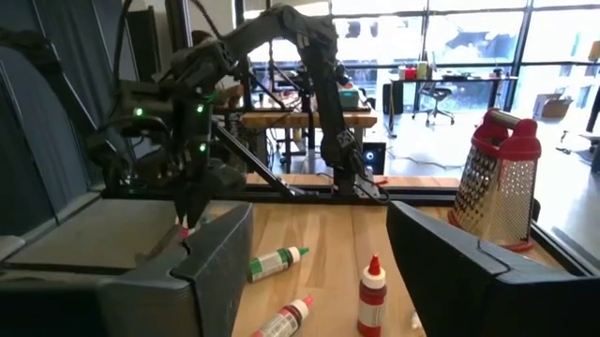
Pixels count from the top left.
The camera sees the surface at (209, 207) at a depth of 0.62 m.
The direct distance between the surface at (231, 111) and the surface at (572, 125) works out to 4.17 m.
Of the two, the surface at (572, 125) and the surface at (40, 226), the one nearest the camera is the surface at (40, 226).
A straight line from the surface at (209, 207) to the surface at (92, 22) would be 3.08 m long.
